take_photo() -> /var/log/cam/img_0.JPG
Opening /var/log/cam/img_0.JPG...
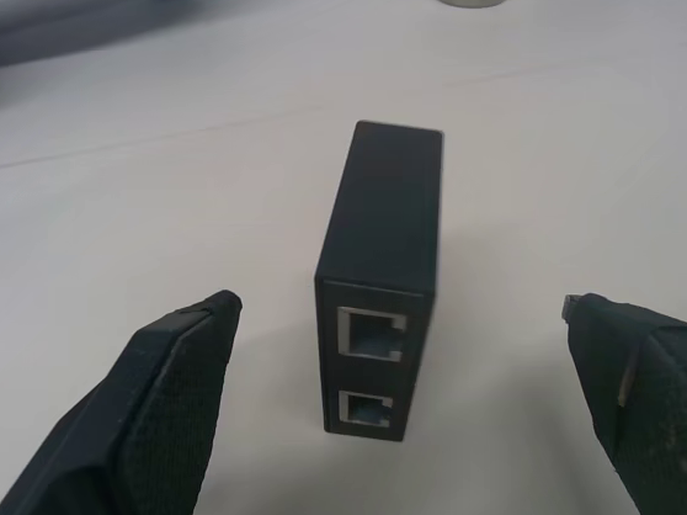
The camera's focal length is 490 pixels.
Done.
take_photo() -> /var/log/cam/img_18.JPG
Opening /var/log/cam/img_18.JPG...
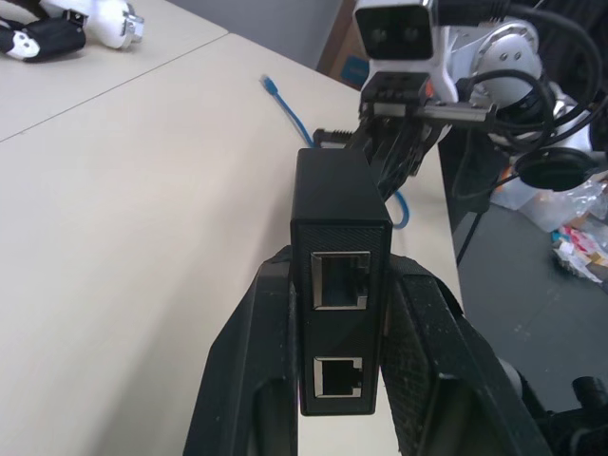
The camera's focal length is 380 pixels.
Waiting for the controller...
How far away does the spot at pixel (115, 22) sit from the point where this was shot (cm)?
40.1cm
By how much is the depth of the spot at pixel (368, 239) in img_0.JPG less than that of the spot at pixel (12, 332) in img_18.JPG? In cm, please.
9.7cm
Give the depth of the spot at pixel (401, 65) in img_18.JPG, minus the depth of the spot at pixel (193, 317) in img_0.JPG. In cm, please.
15.8cm
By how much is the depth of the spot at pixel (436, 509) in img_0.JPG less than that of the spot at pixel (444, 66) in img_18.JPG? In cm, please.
14.2cm
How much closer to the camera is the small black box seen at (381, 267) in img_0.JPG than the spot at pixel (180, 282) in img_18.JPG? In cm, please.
15.7cm
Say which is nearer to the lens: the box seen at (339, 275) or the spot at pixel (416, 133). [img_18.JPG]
the box seen at (339, 275)
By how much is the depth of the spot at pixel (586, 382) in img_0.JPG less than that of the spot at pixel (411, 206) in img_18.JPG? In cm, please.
32.5cm
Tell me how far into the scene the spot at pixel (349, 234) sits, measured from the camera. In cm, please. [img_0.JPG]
8.8cm
